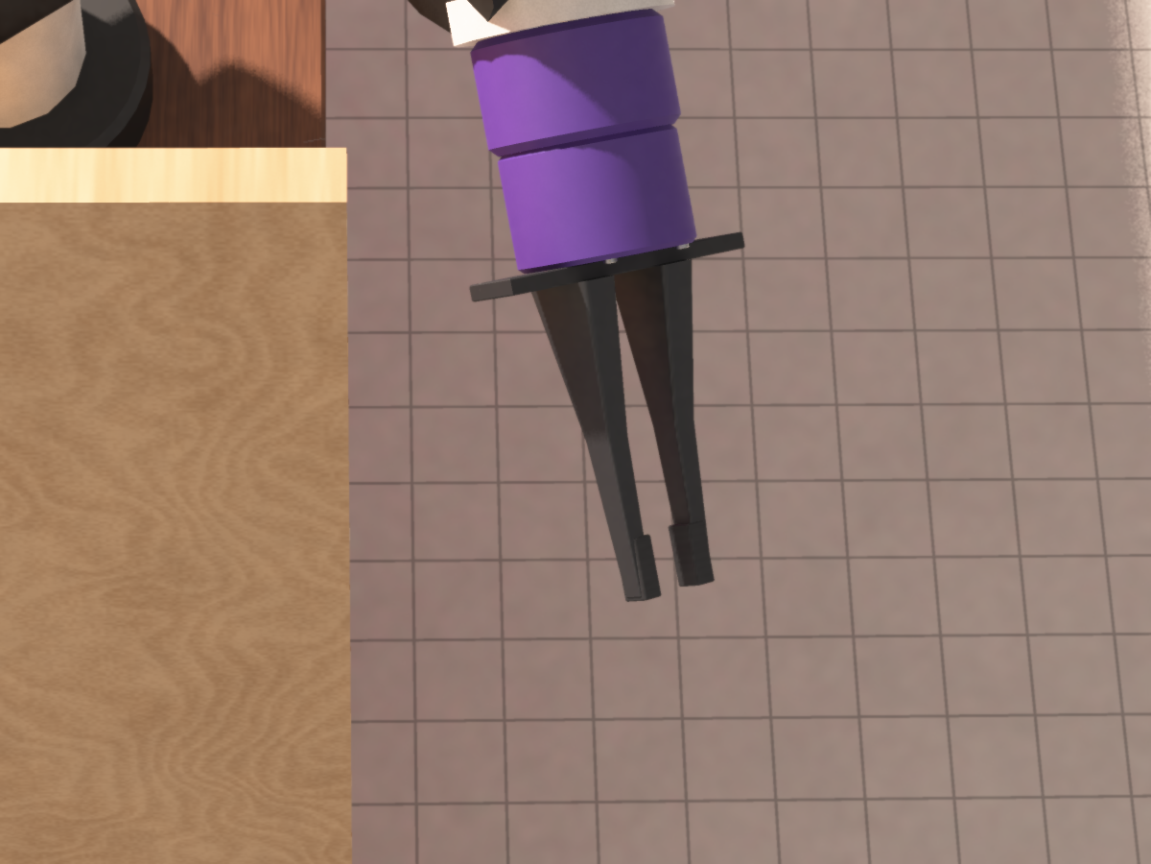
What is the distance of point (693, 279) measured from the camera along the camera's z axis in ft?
8.41

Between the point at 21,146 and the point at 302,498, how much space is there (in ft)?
1.16

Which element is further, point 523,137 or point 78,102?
point 78,102

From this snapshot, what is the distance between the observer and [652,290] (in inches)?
54.01

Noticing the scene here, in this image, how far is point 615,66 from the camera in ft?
4.38

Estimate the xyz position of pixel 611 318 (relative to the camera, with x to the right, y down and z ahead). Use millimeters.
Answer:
(13, -40, 1351)

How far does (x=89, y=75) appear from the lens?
1.70m

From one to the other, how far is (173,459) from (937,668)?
1143 mm

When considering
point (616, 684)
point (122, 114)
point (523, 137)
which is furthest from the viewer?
point (616, 684)

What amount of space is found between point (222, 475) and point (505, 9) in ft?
0.64

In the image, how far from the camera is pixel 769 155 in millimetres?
2611

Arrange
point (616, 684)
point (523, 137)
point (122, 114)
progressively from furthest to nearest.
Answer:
1. point (616, 684)
2. point (122, 114)
3. point (523, 137)

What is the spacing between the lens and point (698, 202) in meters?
2.59

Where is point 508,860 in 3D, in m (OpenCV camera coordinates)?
(-0.041, 0.261, 2.362)

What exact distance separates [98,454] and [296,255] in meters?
0.15

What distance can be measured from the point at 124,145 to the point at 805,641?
2.799ft

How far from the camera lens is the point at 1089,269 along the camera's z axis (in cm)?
258.1

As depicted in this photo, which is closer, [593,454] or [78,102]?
[593,454]

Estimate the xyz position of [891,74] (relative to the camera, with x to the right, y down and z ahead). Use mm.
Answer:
(216, -244, 2647)

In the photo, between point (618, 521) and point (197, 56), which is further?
point (197, 56)

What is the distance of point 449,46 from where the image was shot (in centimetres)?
264.0

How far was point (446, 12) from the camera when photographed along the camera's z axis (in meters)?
1.36

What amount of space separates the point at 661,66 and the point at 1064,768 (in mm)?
1145
